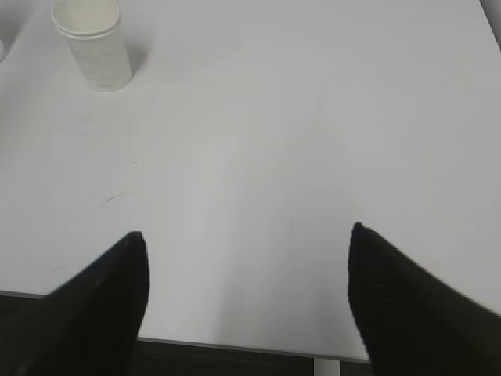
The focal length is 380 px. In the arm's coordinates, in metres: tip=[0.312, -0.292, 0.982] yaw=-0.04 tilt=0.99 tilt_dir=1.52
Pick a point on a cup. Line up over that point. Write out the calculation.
Cup: pixel (94, 43)
Going straight down, the gripper lands at: (240, 352)
Error right in the image ≈ -0.145 m
Error up in the image ≈ 0.273 m
Image right, in the arm's axes = (cos(yaw), sin(yaw)) = (cos(-0.04), sin(-0.04)) = (0.999, -0.040)
Image up, in the arm's axes = (-sin(yaw), cos(yaw)) = (0.040, 0.999)
Move = error right × image right + error up × image up = -0.145 × (0.999, -0.040) + 0.273 × (0.040, 0.999) = (-0.134, 0.279) m
Goal = tip + move = (0.312, -0.292) + (-0.134, 0.279) = (0.178, -0.013) m
Length of the move = √((-0.134)² + 0.279²) = 0.310 m
Lined up before moving (within 0.02 m)? 0.310 ≥ 0.02, so no
